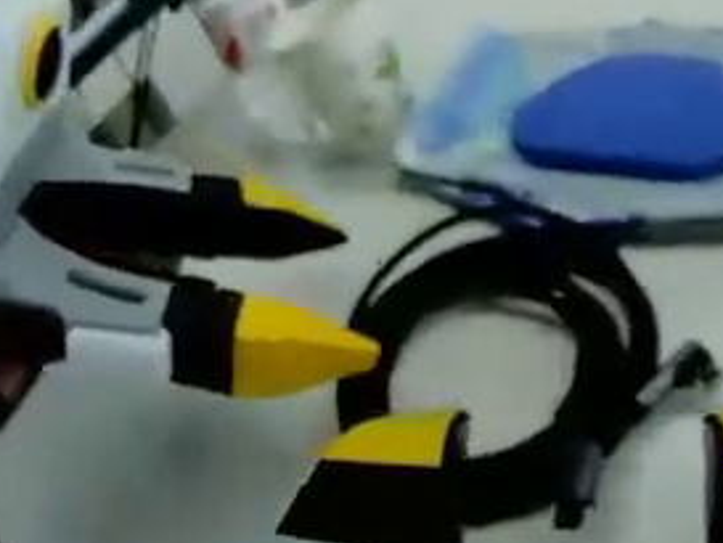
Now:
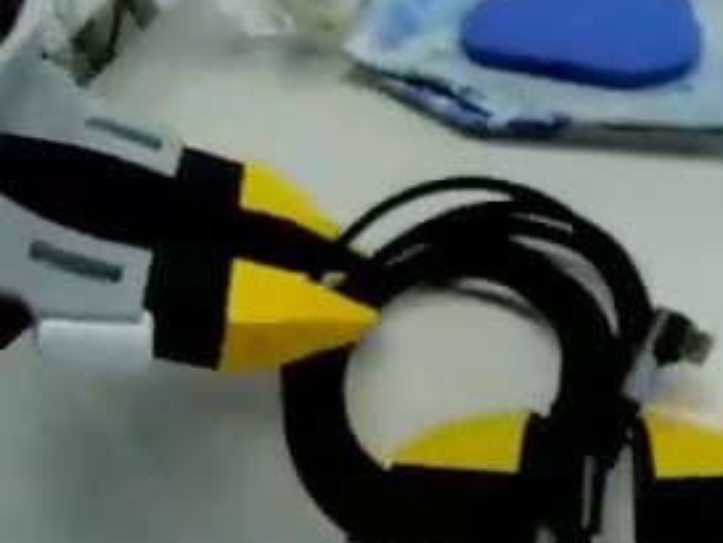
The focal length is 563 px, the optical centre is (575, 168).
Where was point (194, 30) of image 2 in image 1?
[220, 136]
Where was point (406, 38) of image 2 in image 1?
[453, 142]
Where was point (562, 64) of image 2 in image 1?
[625, 161]
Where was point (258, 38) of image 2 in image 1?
[290, 144]
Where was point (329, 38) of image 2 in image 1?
[372, 145]
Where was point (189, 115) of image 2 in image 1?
hidden
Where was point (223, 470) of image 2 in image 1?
out of view
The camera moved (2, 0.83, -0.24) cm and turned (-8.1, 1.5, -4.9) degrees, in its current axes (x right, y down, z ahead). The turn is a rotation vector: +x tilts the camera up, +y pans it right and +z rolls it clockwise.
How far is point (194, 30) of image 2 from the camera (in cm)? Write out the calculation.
Same point in image 1: (220, 136)
Lens distortion: too large to triangulate
Depth ~ 39.2 cm
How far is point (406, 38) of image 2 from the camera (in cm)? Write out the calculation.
Same point in image 1: (453, 142)
Lens distortion: too large to triangulate
Depth ~ 25.5 cm
